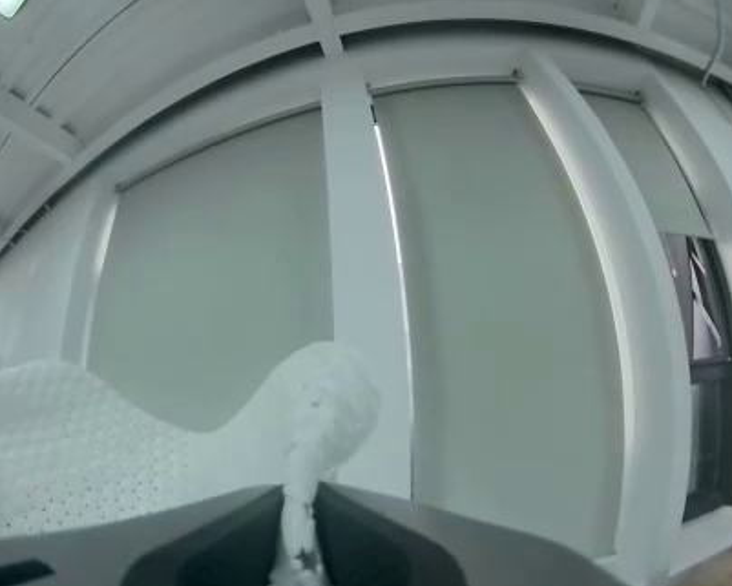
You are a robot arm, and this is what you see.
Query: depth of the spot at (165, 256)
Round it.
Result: 121 centimetres
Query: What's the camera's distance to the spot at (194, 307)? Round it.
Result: 108 centimetres
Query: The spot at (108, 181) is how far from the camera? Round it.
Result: 143 centimetres
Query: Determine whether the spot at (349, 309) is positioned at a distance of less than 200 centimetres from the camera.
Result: Yes
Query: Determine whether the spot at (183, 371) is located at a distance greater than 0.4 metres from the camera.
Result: Yes
